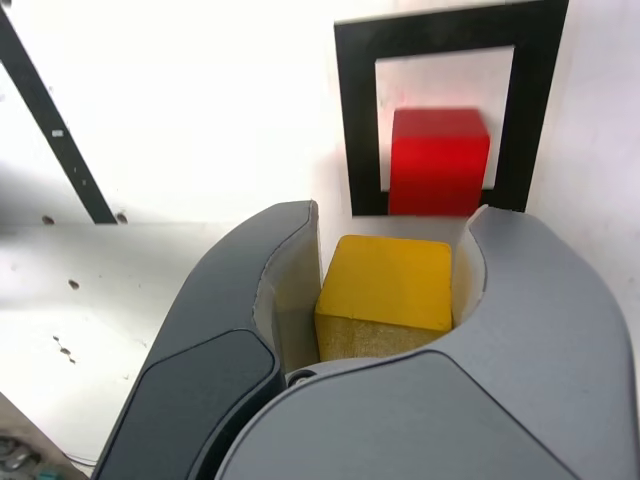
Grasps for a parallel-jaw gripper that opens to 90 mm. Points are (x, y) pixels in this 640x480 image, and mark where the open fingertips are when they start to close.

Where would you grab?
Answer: [[369, 152], [497, 152]]

